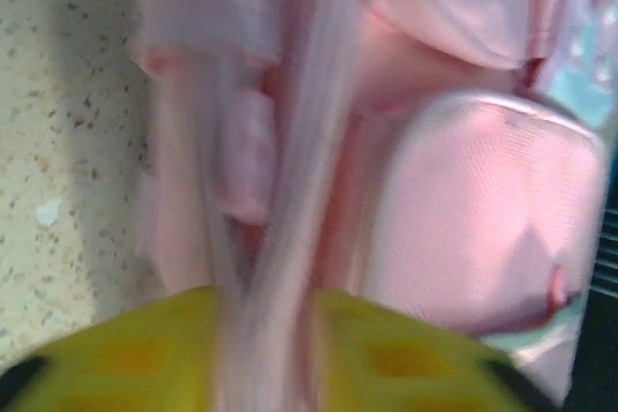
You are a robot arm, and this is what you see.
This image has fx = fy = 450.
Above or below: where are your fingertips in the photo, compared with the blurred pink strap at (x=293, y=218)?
Below.

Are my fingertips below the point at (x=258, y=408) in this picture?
No.

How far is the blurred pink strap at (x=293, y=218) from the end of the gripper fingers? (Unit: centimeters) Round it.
Approx. 2 cm.

